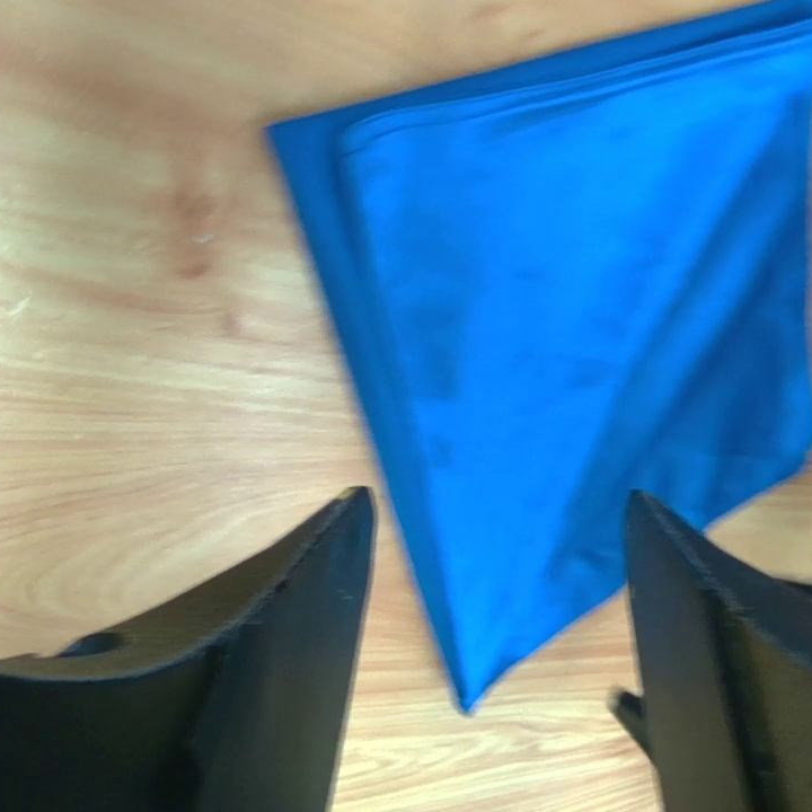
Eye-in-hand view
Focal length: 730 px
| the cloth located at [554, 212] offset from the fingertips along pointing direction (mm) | 161 |
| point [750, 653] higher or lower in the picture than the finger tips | lower |
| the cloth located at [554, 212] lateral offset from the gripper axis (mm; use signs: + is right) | +20 |
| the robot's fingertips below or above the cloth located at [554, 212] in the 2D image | below |
